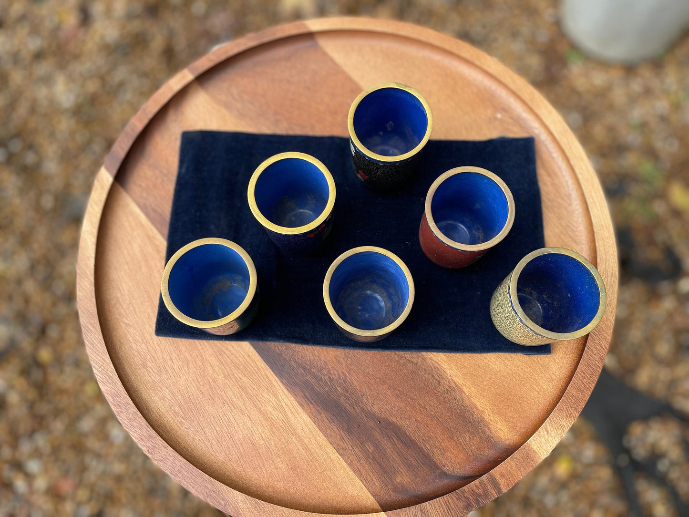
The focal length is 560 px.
Query: For this image, is the cloisonne cup at x=548, y=298 less than 14cm away from the camera? (Y/N)
Result: N
Query: What is the depth value of the surface at x=473, y=183 in cm? Tell me briefly.
Result: Roughly 29.1cm from the viewpoint.
Query: Depth estimate for the red cloisonne cup at x=465, y=216, please. [cm] Tell me briefly.
Result: Looks like 31.6cm.
Query: Give the depth of the black velvet cloth relative to the camera. [cm] Tell me briefly.
Result: Maybe 31.9cm.
Query: Checking: how far is the surface at x=406, y=242 from my camera right now in cm? Tell me briefly.
Result: That's 31.6cm.
Query: Depth to the surface at x=274, y=425, please. [cm] Tell me briefly.
Result: 30.2cm from the camera.
Query: distance camera the surface at x=111, y=172
[cm] Tell me briefly.
Result: It's 33.5cm away.
